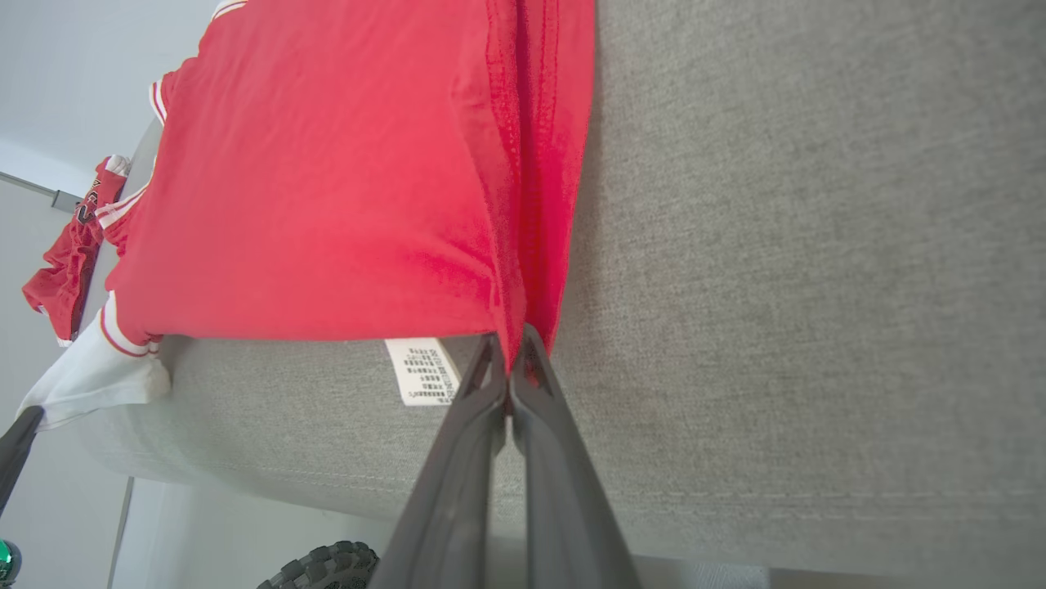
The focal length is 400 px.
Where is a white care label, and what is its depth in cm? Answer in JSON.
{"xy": [426, 373], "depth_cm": 16.8}
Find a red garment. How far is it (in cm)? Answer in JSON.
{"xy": [354, 211], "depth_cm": 17.8}
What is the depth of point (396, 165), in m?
0.172
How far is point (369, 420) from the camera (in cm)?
18.8
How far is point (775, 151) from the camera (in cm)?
11.0
